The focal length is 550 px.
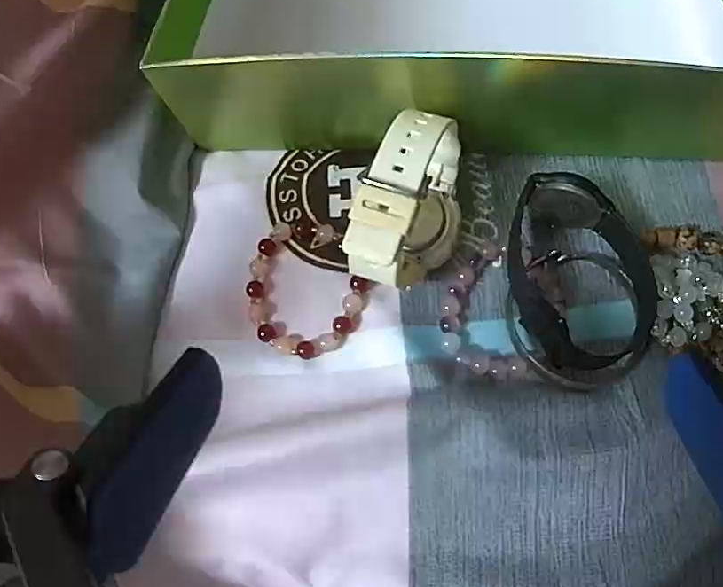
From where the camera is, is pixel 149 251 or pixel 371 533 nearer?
pixel 371 533

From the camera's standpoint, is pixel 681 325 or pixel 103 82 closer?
pixel 681 325

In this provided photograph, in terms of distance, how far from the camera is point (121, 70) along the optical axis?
23.1 cm

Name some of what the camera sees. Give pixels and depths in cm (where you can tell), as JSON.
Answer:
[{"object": "white watch", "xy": [407, 200], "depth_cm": 18.2}, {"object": "green box", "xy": [466, 103], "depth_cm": 20.6}, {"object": "pale purple bead bracelet", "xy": [466, 333]}, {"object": "black watch", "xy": [576, 290], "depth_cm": 22.0}]

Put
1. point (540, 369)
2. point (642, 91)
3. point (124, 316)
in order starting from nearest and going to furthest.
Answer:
point (642, 91)
point (540, 369)
point (124, 316)

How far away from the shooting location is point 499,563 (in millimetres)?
190

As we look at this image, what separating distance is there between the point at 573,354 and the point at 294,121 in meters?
0.154

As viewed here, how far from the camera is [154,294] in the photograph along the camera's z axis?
241 mm

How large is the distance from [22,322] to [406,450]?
17.6cm

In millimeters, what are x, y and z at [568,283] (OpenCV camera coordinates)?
(88, -3, 221)

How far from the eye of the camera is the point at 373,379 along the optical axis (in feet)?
0.721

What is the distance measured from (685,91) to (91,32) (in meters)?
0.255

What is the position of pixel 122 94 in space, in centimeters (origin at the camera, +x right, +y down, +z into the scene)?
(-12.1, -9.1, 23.7)

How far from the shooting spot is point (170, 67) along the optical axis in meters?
0.198

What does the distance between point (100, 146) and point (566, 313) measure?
22.7 centimetres

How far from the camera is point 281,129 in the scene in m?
0.240

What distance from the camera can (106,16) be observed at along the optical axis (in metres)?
0.204

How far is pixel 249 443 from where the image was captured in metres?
0.210
